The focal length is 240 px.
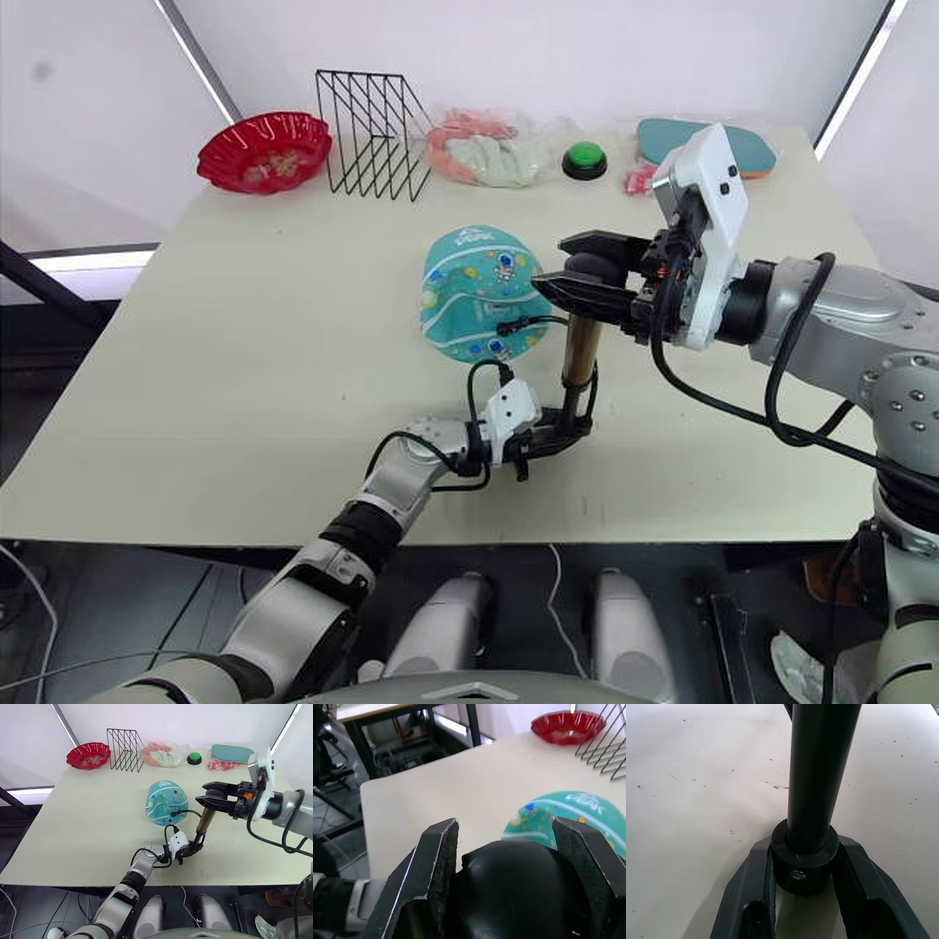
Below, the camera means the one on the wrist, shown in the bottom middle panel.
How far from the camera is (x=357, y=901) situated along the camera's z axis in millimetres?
305

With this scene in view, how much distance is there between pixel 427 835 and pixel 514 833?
0.883 feet

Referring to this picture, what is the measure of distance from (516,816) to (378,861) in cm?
31.4

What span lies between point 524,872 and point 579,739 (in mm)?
751

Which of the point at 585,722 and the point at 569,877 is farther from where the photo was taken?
the point at 585,722

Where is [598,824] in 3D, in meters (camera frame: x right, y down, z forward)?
(0.147, 0.004, 0.262)

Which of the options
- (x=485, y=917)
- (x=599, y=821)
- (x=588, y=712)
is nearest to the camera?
(x=485, y=917)

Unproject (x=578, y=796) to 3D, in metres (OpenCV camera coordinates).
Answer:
(0.138, -0.033, 0.292)

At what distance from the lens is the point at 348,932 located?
0.998ft

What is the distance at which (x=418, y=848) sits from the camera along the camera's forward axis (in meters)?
0.072

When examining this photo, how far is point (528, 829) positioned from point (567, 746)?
54.5cm

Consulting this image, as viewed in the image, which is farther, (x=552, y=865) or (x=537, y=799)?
(x=537, y=799)

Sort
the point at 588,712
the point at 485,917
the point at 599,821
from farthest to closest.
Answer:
the point at 588,712 > the point at 599,821 > the point at 485,917

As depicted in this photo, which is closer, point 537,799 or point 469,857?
point 469,857

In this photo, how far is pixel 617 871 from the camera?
6.0 cm

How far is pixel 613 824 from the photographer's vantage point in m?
0.270

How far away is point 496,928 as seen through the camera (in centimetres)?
6.2

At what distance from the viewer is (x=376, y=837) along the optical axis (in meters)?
0.547

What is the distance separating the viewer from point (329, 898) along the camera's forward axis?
303mm

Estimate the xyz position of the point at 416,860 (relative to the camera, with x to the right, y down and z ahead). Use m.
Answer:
(-0.015, 0.011, 0.067)

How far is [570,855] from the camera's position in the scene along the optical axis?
0.080m

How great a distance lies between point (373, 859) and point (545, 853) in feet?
1.584

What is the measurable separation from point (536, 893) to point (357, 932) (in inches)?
12.22
